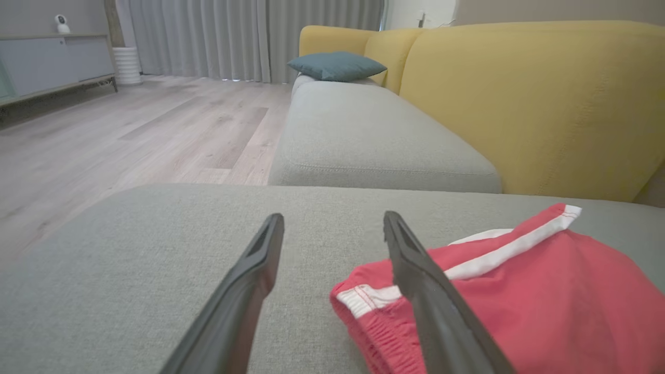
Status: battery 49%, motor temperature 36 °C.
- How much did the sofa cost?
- I can't tell the sofa's price from a photo.
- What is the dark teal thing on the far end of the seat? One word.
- Pillow
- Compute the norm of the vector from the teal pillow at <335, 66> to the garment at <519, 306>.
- 158.1 cm
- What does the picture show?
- A two-finger gripper is over a grey sofa seat with a red and white garment on it, with a yellow backrest, a cushion and a wooden floor beyond.
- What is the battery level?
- The battery level is 49%.
